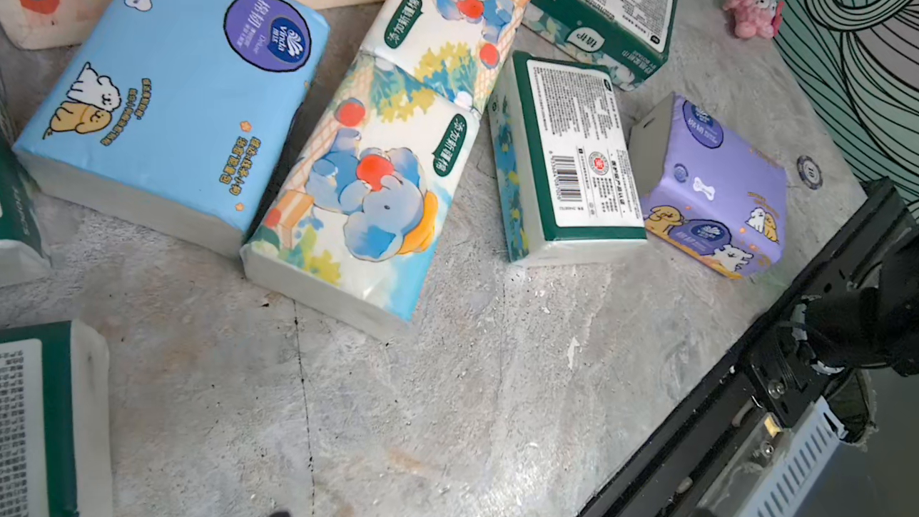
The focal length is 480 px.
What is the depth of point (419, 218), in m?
0.277
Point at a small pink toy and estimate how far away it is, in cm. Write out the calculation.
Position in the image: (753, 7)
Endpoints: (725, 2), (780, 24)
Apparent size = √((780 − 725)² + (24 − 2)²) = 59 px
Physical size ≈ 7.0 cm
Distance from the camera = focal length × physical size ÷ apparent size = 480 × 7.0 ÷ 59 = 56.9 cm
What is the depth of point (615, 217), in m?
0.341
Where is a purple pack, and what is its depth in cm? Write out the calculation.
Position in the image: (714, 185)
Endpoints: (670, 244), (744, 139)
Apparent size = √((744 − 670)² + (244 − 139)²) = 128 px
Physical size ≈ 10.9 cm
Distance from the camera = focal length × physical size ÷ apparent size = 480 × 10.9 ÷ 128 = 40.9 cm
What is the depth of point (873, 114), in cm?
63.6
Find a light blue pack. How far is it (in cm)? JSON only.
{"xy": [178, 88], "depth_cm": 24.5}
